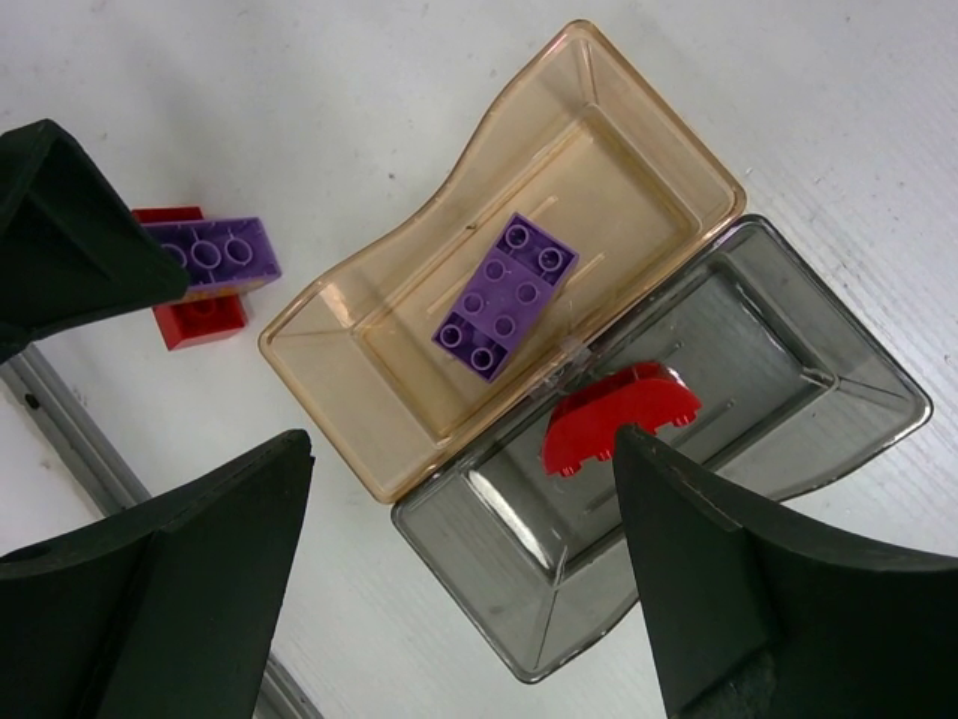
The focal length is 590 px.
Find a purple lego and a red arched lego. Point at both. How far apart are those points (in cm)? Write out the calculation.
Purple lego: pixel (527, 265), depth: about 23.6 cm
Red arched lego: pixel (644, 396), depth: about 21.5 cm
Gap across the image: about 6.5 cm
Depth gap = 23.6 - 21.5 = 2.1 cm
Straight-line distance = sqrt(gap across the image^2 + depth gap^2) = sqrt(6.5^2 + 2.1^2) = 6.8 cm
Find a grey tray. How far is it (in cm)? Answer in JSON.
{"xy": [803, 396], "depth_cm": 23.3}
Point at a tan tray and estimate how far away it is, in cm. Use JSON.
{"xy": [580, 150], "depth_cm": 24.5}
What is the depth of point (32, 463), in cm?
33.8
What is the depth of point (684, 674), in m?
0.098
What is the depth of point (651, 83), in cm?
23.6
